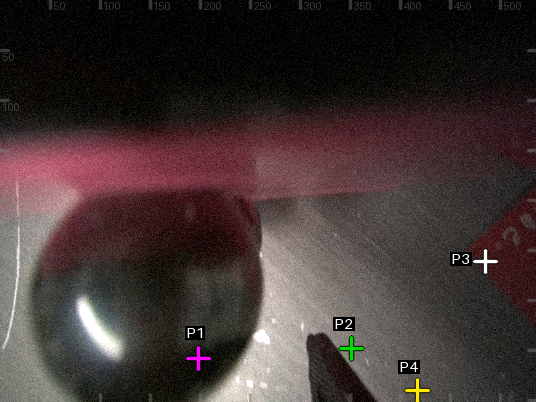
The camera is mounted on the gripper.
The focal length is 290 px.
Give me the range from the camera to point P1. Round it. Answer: around 6 centimetres
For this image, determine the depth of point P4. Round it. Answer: around 19 centimetres
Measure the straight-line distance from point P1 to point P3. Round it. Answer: around 20 centimetres
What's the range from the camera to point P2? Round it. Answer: around 19 centimetres
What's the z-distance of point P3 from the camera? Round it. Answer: around 19 centimetres
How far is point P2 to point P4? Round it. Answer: around 5 centimetres
